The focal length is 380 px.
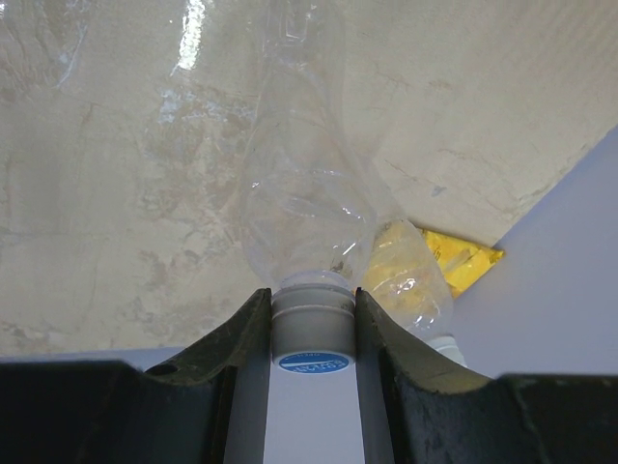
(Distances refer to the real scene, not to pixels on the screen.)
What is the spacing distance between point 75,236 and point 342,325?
31.9 centimetres

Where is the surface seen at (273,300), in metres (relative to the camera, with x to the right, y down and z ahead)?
(-0.014, 0.021, 0.127)

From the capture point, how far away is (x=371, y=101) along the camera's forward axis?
31.8cm

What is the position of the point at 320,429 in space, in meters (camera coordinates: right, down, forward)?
(0.005, 0.300, 0.591)

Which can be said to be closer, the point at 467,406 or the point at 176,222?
the point at 467,406

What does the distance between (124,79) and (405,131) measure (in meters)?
0.235

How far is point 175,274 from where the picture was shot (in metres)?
0.419

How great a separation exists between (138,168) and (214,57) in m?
0.112

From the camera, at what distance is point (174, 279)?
0.427m

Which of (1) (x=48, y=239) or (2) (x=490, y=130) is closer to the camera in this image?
(1) (x=48, y=239)

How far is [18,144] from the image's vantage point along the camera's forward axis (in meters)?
0.265

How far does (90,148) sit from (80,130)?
17mm

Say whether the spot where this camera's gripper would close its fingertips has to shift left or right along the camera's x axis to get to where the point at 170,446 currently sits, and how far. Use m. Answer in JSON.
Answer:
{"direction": "left", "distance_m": 0.018}

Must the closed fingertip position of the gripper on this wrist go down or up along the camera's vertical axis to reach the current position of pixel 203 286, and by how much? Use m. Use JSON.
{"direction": "down", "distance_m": 0.040}

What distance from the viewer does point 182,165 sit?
0.315 metres

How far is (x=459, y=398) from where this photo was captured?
0.046 metres

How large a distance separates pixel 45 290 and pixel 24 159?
0.169m

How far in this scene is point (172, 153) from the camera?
0.304 metres

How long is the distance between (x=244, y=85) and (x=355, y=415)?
0.556m

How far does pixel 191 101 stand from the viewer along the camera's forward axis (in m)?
0.275

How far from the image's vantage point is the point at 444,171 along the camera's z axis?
41.1cm

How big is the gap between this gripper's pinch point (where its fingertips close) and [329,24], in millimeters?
190

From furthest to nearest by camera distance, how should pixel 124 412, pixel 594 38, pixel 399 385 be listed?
pixel 594 38, pixel 399 385, pixel 124 412

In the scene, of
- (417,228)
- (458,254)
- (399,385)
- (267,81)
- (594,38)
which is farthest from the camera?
(458,254)

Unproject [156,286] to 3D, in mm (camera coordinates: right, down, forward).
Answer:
(-180, 55, 427)

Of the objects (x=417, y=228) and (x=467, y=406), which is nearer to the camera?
(x=467, y=406)

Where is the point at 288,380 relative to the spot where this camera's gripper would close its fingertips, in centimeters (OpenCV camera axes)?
(-4.6, 21.7, 47.5)
